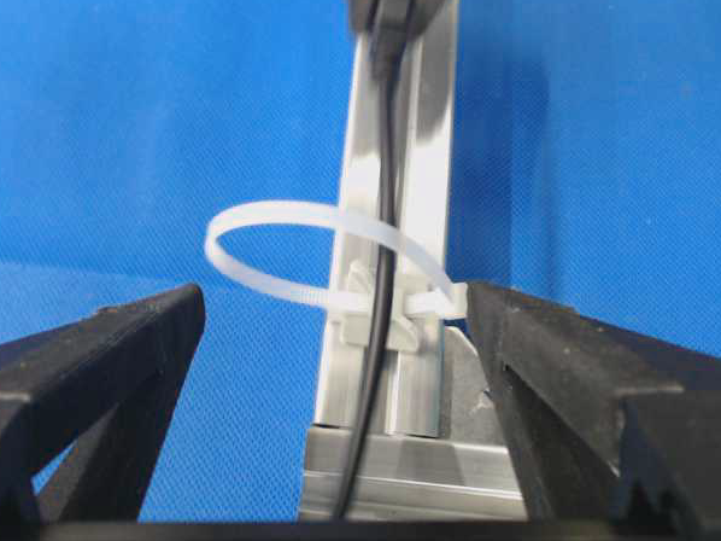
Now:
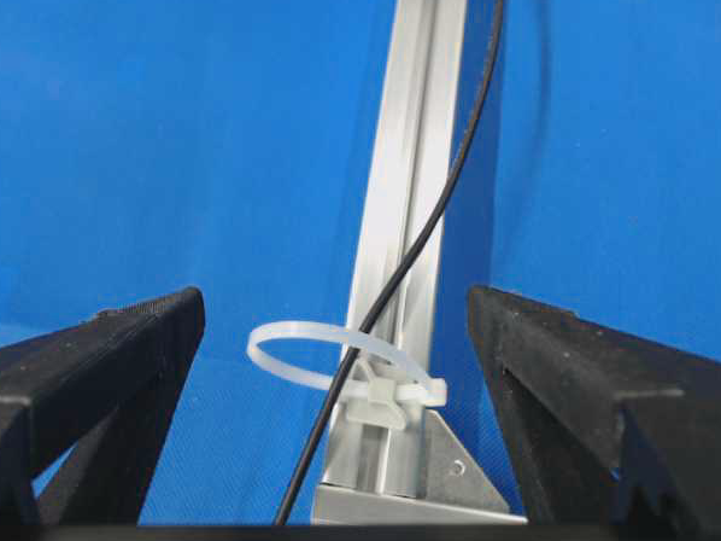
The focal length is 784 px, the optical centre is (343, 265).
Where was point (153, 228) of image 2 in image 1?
[95, 128]
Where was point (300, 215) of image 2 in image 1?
[276, 105]
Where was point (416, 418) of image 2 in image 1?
[433, 336]
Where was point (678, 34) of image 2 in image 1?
out of view
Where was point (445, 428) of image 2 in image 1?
[469, 347]
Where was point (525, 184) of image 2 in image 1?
[548, 57]
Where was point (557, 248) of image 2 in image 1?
[592, 130]
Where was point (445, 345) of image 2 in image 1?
[461, 253]
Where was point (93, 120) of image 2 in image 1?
[17, 3]
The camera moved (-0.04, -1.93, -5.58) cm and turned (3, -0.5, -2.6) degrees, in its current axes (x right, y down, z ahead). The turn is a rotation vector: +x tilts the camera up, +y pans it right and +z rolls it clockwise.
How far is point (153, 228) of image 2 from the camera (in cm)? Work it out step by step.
Match in image 1: (95, 128)
Lens distortion: small
With the camera's turn undone = (95, 128) rotated by (-3, 0.5, 2.6) degrees = (110, 159)
Shift in y = 159 - 228 = -69 px
Pixels from centre = 159 - 265 = -106 px
Depth = (focal length * move down - pixels from centre * move ahead) / shift = (784 * (-1.93) - (-106) * (-5.58)) / (-69) = (-1513.12 - 591.48) / (-69) = -2104.6 / (-69) = 30.5 cm
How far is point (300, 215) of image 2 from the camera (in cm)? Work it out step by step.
Match in image 1: (276, 105)
Lens distortion: small
With the camera's turn undone = (276, 105) rotated by (-3, 0.5, 2.6) degrees = (290, 145)
Shift in y = 145 - 215 = -70 px
Pixels from centre = 145 - 265 = -120 px
Depth = (focal length * move down - pixels from centre * move ahead) / shift = (784 * (-1.93) - (-120) * (-5.58)) / (-70) = (-1513.12 - 669.6) / (-70) = -2182.72 / (-70) = 31.2 cm
